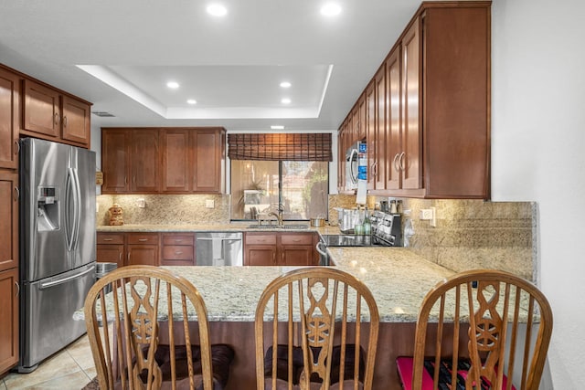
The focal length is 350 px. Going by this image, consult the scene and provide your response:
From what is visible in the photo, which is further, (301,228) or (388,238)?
(301,228)

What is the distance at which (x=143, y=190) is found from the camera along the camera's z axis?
4.76 m

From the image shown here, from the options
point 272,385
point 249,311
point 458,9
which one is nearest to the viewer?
point 272,385

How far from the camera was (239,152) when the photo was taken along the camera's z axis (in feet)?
16.5

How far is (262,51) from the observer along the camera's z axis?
7.24 ft

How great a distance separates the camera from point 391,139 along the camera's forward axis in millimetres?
2248

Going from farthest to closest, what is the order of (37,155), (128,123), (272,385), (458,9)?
(128,123)
(37,155)
(458,9)
(272,385)

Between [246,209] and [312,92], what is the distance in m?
2.25

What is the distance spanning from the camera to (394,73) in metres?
2.16

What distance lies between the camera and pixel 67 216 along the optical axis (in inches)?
117

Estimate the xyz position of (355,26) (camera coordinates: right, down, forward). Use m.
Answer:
(0.34, -0.91, 1.90)

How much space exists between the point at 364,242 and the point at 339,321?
191 centimetres

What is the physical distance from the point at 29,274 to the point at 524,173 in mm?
3235

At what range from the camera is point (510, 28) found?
5.08 ft

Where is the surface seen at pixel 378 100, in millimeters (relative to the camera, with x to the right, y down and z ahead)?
(628, -691, 2553)

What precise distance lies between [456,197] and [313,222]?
10.8ft

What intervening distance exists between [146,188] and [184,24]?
3320mm

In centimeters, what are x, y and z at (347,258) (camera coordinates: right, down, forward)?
(40, 47, 257)

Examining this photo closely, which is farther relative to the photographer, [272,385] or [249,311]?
[249,311]

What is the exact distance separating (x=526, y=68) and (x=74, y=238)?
3411 mm

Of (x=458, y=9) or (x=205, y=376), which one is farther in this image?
(x=458, y=9)

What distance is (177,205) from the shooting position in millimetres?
5082

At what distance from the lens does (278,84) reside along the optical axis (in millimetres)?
3346
